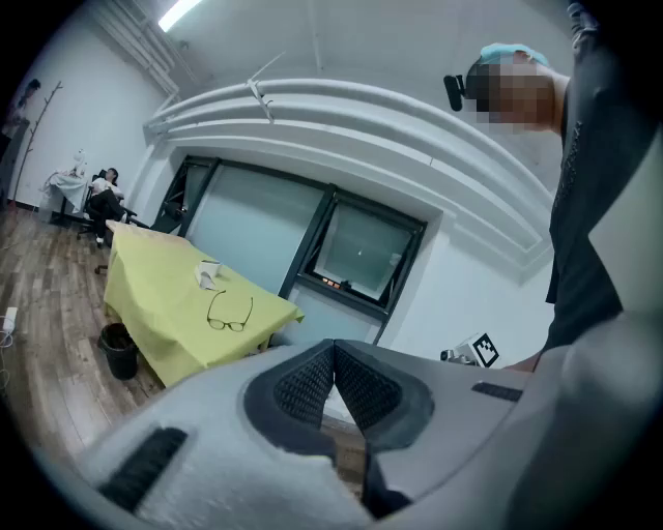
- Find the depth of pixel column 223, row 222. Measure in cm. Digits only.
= 159.7
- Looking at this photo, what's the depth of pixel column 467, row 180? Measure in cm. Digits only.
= 83.0
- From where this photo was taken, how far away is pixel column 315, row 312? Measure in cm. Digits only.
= 139.1
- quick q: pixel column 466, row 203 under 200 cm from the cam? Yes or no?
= Yes.
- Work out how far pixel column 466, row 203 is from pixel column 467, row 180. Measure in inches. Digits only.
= 7.7
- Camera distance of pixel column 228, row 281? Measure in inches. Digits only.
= 34.9
